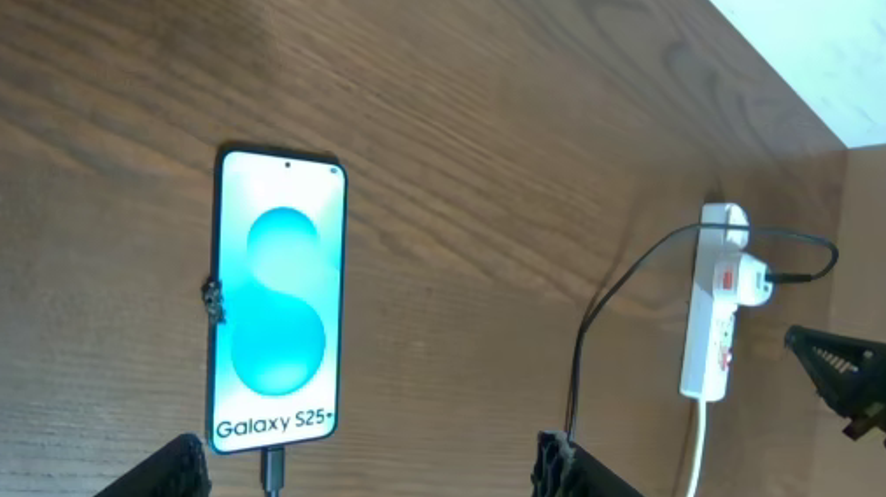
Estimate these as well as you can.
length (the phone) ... 15.9 cm
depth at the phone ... 30.2 cm
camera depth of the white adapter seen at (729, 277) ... 55.4 cm
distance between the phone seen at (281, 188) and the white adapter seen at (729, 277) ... 47.0 cm
